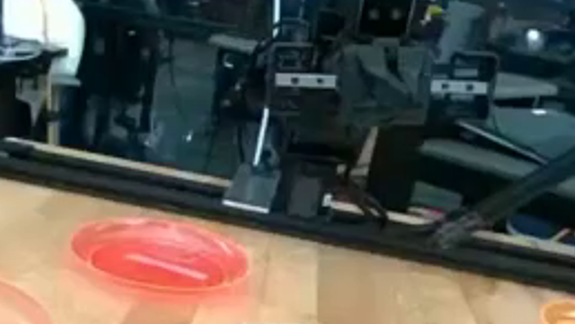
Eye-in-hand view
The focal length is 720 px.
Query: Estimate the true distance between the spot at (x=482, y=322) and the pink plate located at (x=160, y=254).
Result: 0.297 m
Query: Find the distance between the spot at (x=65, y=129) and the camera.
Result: 3.220 m
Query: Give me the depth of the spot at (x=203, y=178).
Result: 0.874 m
